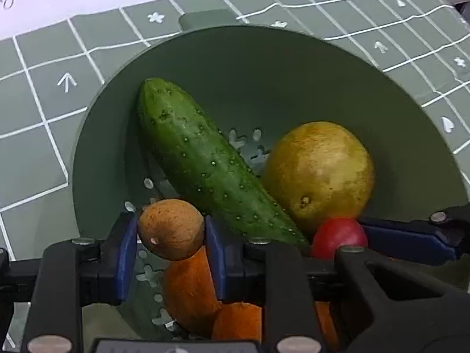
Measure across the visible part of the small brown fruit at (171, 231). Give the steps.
True size ≈ 2.2 cm
Opposite edges: (171, 199), (171, 260)
Size in the image = 260 − 199 = 61 px
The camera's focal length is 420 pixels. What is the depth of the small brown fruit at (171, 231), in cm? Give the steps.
Depth = focal length × true size ÷ size in the image = 420 × 2.2 ÷ 61 = 15.1 cm
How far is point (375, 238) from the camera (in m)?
0.173
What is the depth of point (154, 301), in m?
0.212
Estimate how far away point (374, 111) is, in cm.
23.1
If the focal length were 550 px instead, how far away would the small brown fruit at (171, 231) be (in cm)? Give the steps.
Depth = focal length × true size ÷ size in the image = 550 × 2.2 ÷ 61 = 19.8 cm
